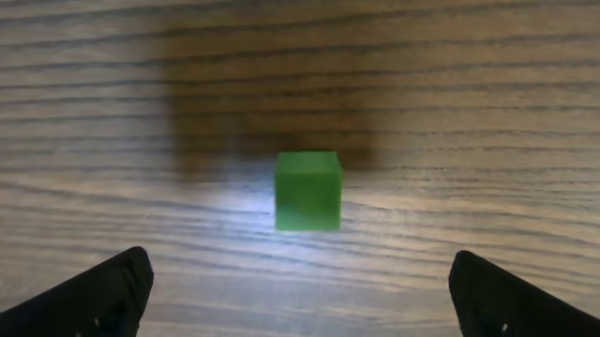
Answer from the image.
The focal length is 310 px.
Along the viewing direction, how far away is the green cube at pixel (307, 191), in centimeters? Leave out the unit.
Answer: 11.9
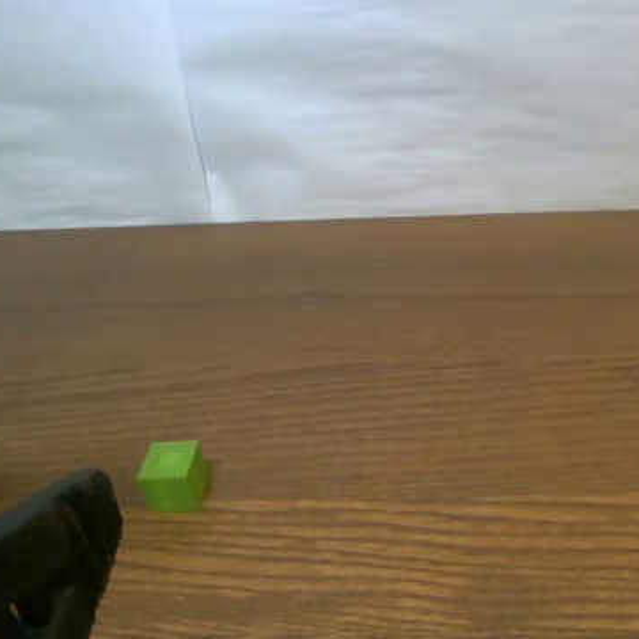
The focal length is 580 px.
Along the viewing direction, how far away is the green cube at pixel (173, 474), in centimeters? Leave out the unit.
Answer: 30.7
